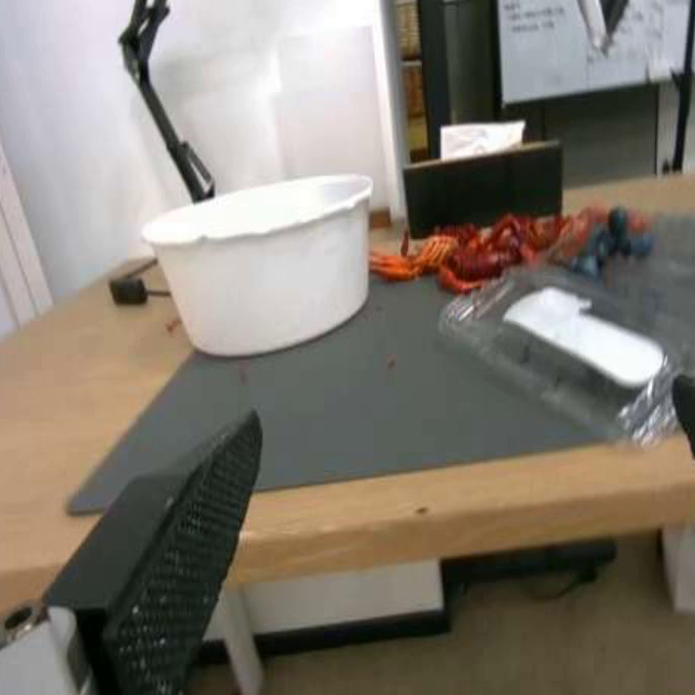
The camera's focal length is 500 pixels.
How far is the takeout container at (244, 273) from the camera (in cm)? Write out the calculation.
Actual size: about 18.3 cm
Opposite edges: (171, 291), (367, 244)
Apparent size = sqrt((367 - 171)^2 + (291 - 244)^2) = 202 px
Distance = focal length * actual size / apparent size = 500 * 18.3 / 202 = 45.3 cm
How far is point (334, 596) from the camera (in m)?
1.150
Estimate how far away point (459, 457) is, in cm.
29.6
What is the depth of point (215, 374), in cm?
43.6
